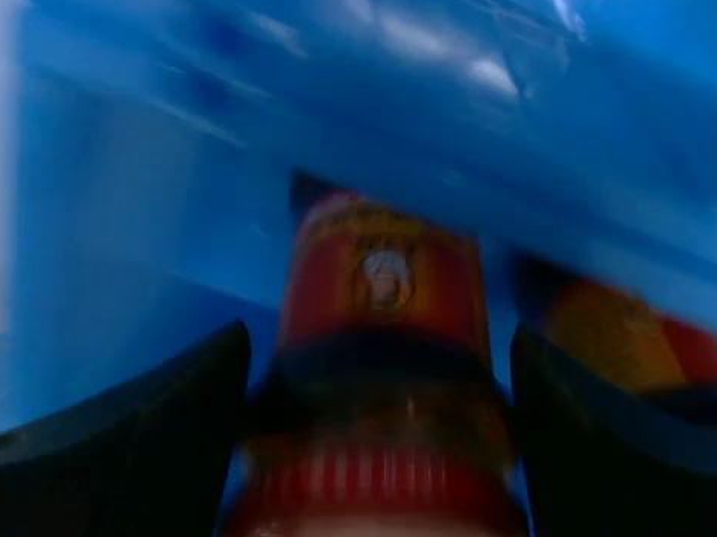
Query: does pixel x=359, y=434 exceed 5 inches in distance from the camera
Result: No.
Query: does pixel x=56, y=515 exceed 1.3 inches in distance from the camera
Result: Yes.
Query: does pixel x=15, y=5 exceed 7 inches in distance from the camera
Result: No.
Query: does pixel x=280, y=495 exceed 5.7 inches in distance from the camera
Result: No.
Query: does pixel x=523, y=508 exceed 9 inches in distance from the camera
Result: No.
